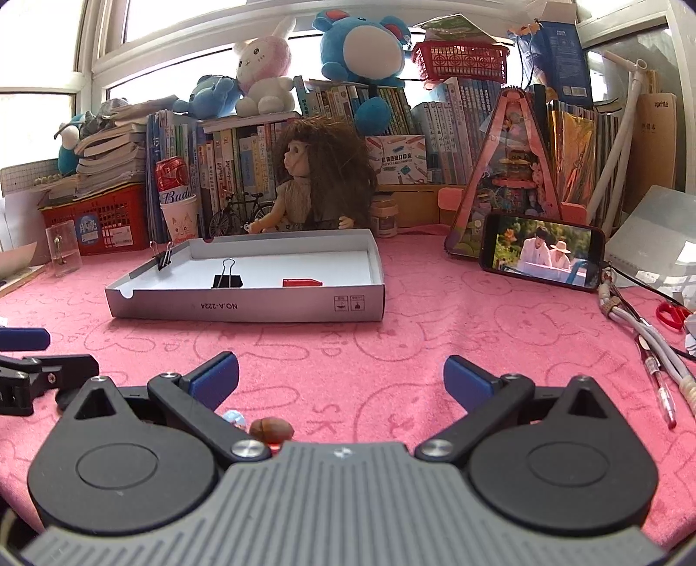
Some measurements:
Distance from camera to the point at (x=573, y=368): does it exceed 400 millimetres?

no

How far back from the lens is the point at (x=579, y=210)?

359 millimetres

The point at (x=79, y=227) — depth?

614 millimetres

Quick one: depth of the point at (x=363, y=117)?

577 millimetres

